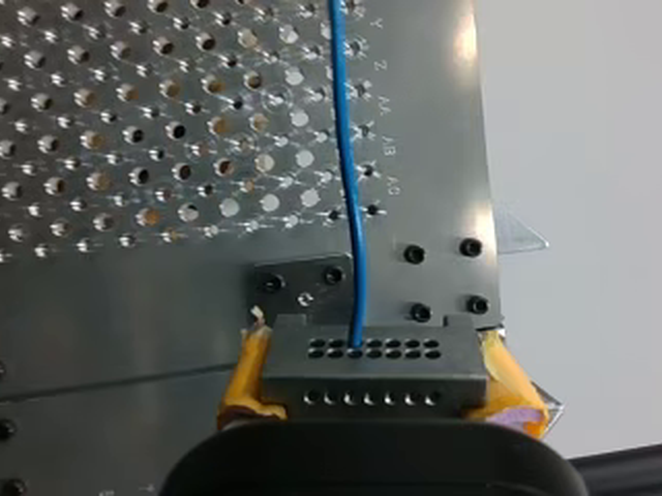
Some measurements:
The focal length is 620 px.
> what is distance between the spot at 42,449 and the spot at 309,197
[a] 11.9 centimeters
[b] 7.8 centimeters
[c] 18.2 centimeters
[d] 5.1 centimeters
[c] 18.2 centimeters
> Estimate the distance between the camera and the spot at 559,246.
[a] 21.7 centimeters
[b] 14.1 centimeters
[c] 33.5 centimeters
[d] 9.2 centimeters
[c] 33.5 centimeters
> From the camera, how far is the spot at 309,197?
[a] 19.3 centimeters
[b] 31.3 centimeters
[b] 31.3 centimeters
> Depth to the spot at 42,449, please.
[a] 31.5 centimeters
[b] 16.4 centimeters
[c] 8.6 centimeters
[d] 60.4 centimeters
[a] 31.5 centimeters
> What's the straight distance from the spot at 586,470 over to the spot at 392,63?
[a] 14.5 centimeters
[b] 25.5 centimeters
[b] 25.5 centimeters
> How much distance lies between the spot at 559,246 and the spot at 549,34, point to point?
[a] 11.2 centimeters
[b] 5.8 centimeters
[a] 11.2 centimeters
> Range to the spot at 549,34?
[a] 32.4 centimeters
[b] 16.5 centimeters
[a] 32.4 centimeters
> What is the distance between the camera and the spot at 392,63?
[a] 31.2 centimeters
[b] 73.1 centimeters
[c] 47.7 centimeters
[a] 31.2 centimeters
